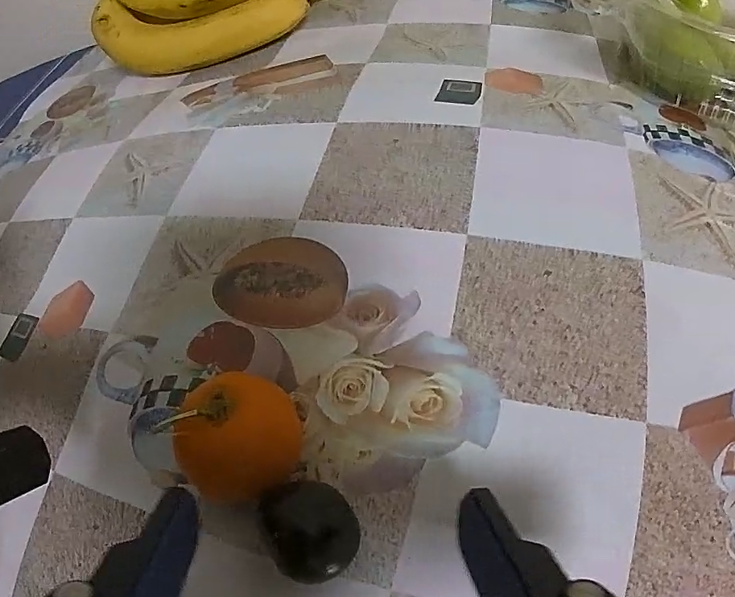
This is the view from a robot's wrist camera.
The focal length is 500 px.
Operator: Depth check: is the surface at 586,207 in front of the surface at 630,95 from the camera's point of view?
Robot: Yes.
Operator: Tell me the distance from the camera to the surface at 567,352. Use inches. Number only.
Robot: 5.8
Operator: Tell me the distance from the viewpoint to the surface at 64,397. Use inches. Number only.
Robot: 6.7
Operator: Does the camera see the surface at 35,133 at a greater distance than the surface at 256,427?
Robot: Yes.
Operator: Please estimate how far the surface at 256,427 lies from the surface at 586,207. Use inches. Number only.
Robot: 5.7
